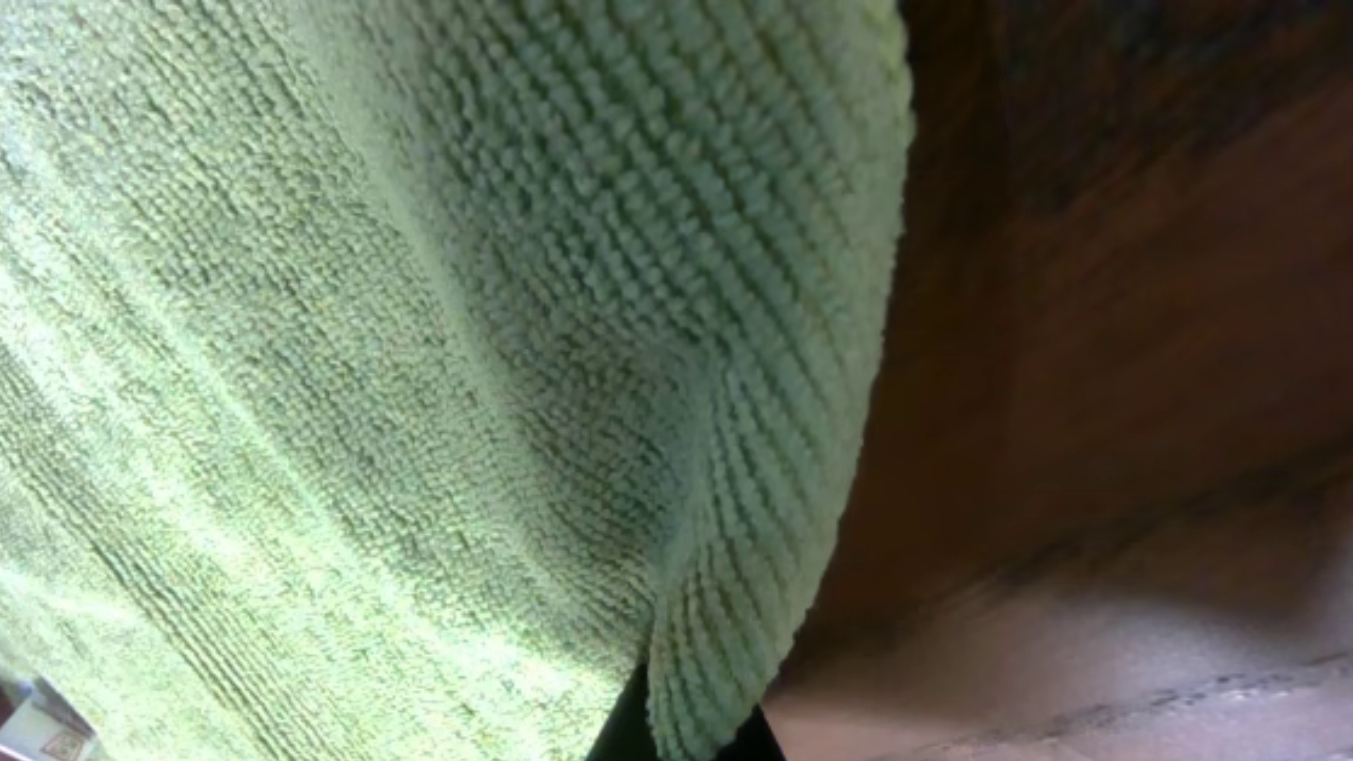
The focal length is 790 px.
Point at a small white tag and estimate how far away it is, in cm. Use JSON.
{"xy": [47, 737], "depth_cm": 21.7}
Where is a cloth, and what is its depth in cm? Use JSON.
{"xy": [403, 277], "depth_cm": 7.9}
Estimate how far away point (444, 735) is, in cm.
12.5
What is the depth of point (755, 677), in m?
0.074
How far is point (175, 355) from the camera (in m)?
0.106
